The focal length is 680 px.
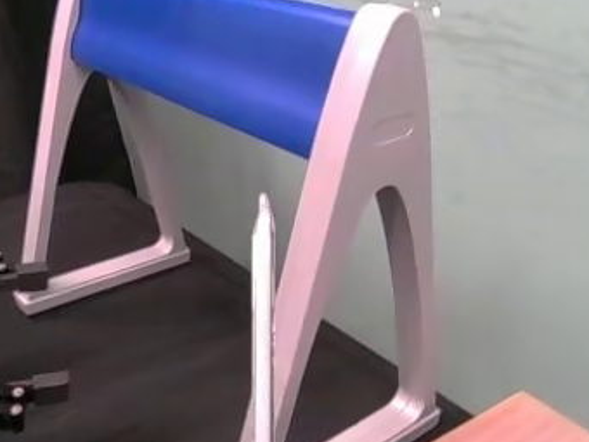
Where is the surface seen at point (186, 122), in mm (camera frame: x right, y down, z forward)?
(-186, -168, 1157)

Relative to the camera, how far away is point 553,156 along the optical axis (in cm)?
67.3

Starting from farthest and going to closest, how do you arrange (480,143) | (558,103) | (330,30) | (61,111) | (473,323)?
(473,323) → (480,143) → (558,103) → (61,111) → (330,30)

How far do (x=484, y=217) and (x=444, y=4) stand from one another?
0.222 meters

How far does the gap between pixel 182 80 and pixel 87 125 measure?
78.8cm

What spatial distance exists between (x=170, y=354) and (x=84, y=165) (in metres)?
0.712

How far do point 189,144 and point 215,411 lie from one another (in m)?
0.764

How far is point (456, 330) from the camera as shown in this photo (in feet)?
2.715

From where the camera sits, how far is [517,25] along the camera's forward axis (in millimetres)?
664

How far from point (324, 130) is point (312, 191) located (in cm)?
2.8

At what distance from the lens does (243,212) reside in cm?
110.5

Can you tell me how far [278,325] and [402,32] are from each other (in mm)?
145

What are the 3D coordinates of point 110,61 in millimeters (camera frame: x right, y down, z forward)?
(-125, -108, 453)

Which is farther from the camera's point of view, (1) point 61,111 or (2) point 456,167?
(2) point 456,167

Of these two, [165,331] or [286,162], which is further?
[286,162]

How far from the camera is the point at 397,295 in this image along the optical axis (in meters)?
0.406

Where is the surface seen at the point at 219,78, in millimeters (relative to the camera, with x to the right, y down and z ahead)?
(-42, -77, 372)

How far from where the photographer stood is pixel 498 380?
2.631ft

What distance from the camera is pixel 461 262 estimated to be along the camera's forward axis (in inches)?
31.12

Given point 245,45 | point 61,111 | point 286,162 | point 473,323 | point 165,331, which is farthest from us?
point 286,162

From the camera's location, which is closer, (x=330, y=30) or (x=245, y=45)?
(x=330, y=30)

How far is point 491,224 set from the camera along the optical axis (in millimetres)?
746

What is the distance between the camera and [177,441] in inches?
17.09
